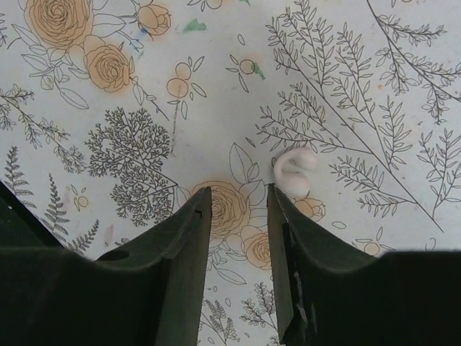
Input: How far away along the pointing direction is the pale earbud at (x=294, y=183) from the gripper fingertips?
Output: Something like 2.9 centimetres.
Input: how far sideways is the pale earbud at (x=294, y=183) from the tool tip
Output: My estimate is 3.2 centimetres to the right.
